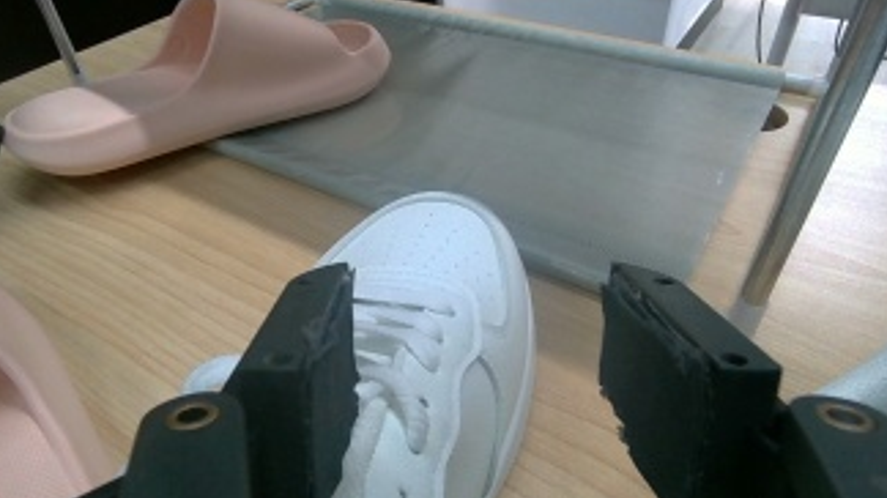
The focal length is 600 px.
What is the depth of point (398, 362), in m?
0.150
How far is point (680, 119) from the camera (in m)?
0.389
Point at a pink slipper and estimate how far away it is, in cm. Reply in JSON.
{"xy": [253, 64], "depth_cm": 38.1}
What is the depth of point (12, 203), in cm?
37.0
